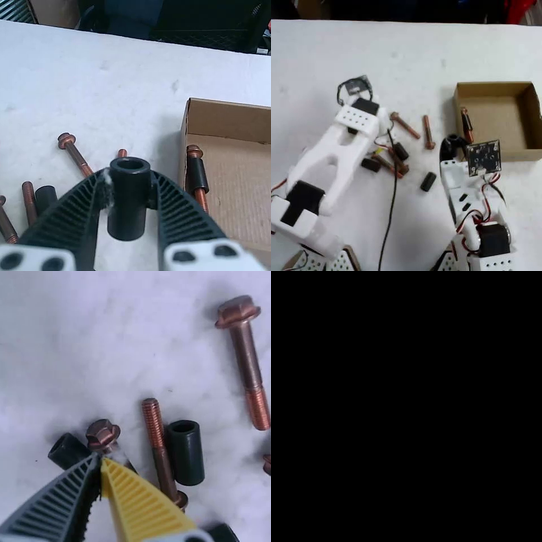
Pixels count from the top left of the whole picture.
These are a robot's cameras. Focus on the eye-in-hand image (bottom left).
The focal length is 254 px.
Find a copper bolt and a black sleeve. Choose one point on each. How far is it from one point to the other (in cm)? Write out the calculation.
Copper bolt: pixel (103, 433), depth ≈ 13.4 cm
Black sleeve: pixel (66, 450), depth ≈ 13.5 cm
Difference in the image plane ≈ 2.2 cm
Depth difference = 13.5 - 13.4 = 0.1 cm
Distance = √(difference in the image plane² + depth difference²) = √(2.2² + 0.1²) = 2.2 cm
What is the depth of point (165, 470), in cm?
14.7
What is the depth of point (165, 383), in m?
0.141
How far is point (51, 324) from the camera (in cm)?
12.9
